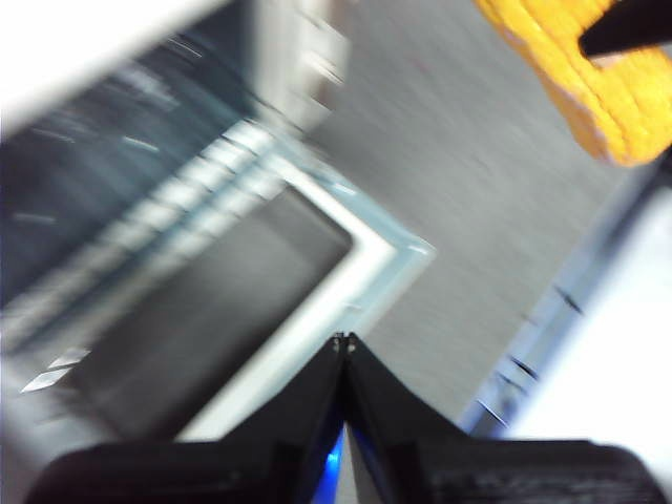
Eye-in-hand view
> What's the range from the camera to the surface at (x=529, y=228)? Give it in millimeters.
461 millimeters
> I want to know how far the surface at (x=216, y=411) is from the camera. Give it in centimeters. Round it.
32 centimeters
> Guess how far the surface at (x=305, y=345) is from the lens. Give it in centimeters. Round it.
34 centimeters
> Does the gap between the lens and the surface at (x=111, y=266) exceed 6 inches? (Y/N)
Y
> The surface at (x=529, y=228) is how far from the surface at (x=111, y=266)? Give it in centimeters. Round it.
37 centimeters
